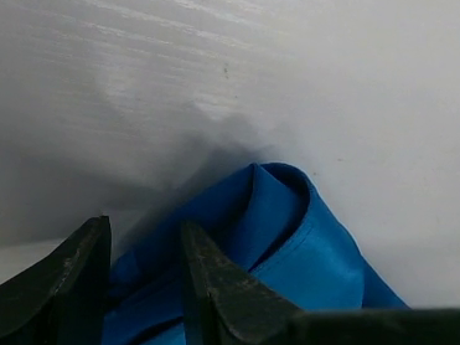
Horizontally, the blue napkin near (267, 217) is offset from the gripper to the right.
